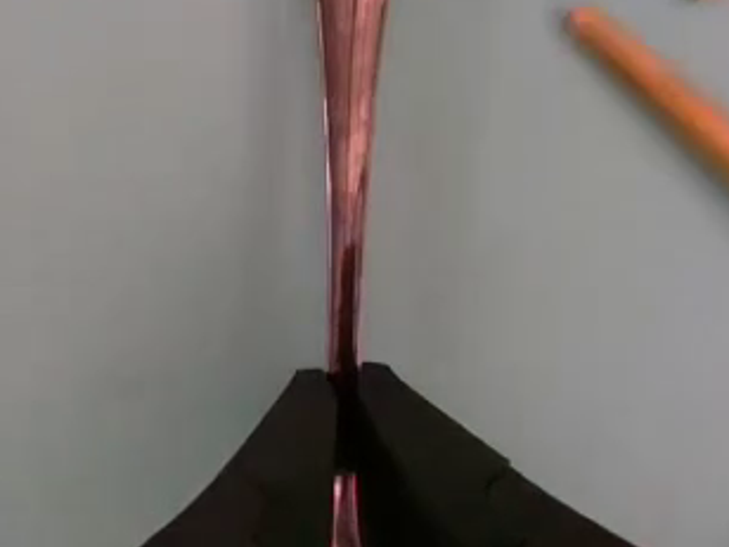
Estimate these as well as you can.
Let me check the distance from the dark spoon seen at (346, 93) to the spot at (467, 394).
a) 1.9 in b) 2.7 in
a
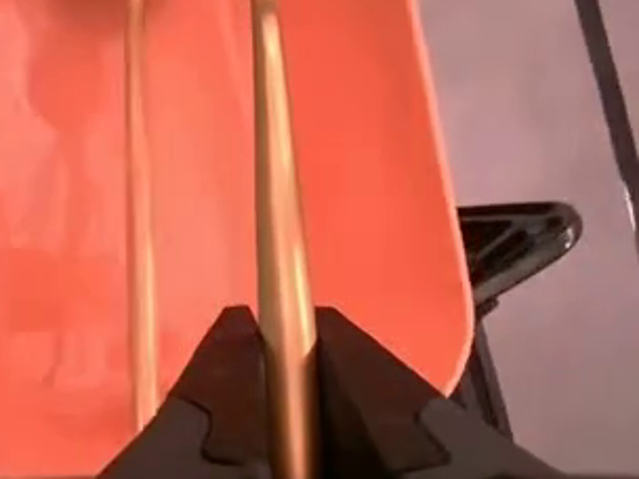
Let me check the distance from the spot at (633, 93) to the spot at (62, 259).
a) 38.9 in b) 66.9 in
b
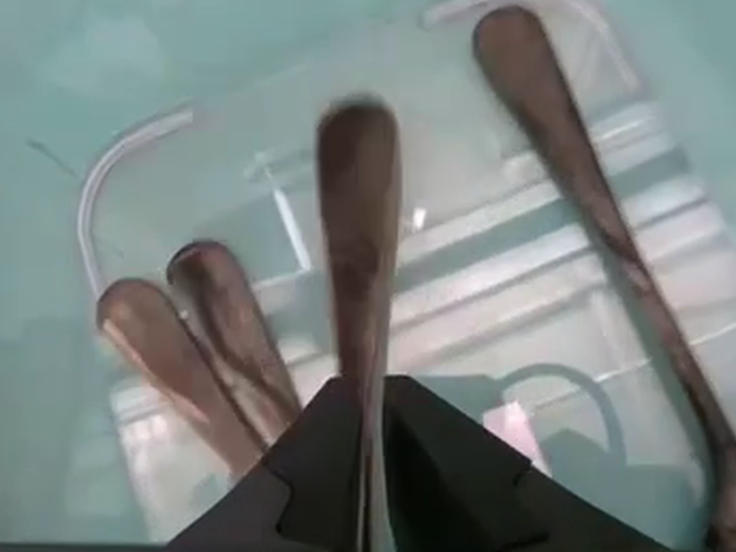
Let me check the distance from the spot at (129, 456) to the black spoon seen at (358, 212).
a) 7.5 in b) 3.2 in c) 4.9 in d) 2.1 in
b
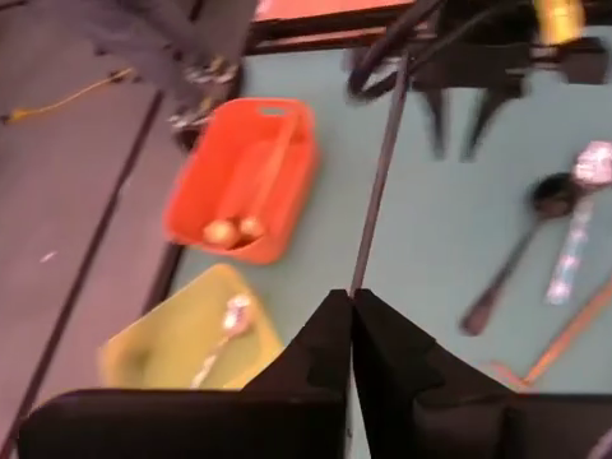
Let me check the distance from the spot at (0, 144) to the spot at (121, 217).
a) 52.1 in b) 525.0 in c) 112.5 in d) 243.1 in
a
